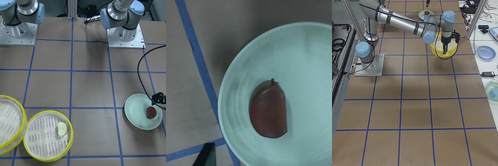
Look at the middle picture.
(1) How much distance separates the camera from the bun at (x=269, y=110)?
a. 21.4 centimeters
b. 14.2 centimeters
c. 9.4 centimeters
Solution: a
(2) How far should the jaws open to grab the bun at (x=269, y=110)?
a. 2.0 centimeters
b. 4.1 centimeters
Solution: b
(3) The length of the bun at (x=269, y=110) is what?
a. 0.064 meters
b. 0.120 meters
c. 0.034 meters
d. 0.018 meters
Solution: a
